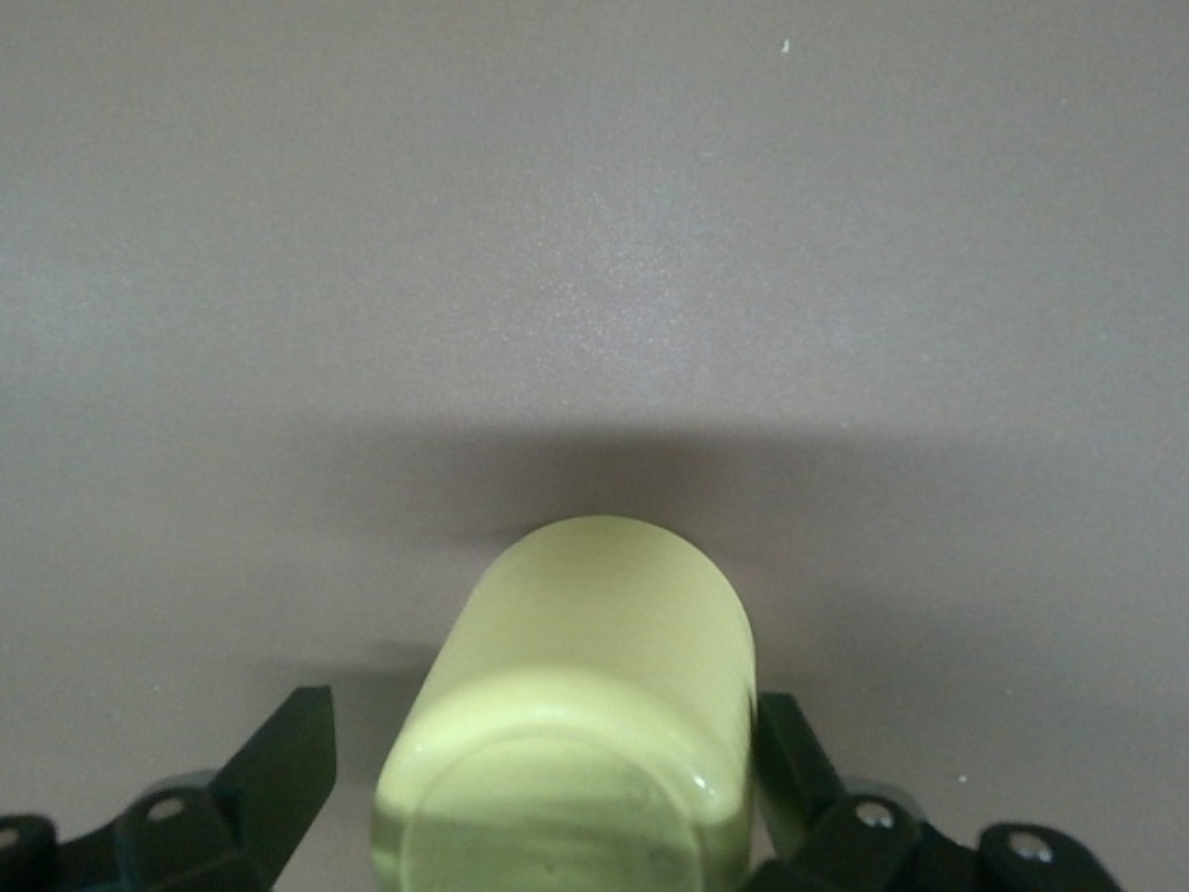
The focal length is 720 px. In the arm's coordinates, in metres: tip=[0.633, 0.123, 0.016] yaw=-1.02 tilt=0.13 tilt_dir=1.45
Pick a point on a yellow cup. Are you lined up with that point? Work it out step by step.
Yellow cup: at (571, 751)
Going straight down, the gripper lands at: (551, 710)
Gap right in the image ≈ 0.012 m
Gap up in the image ≈ 0.018 m, ignoring height (the point only appears below the landing spot because of the viewpoint)
Image right, in the arm's axes = (cos(yaw), sin(yaw)) = (cos(-1.02), sin(-1.02)) = (0.523, -0.852)
Image up, in the arm's axes = (-sin(yaw), cos(yaw)) = (0.852, 0.523)
Move = gap right * image right + gap up * image up = 0.012 * (0.523, -0.852) + 0.018 * (0.852, 0.523) = (0.022, -0.001) m
New position = tip + move = (0.633, 0.123) + (0.022, -0.001) = (0.655, 0.122) m
Distance to move = sqrt(0.022^2 + (-0.001)^2) = 0.022 m
Lined up (within 0.02 m)? 0.022 >= 0.02, so no
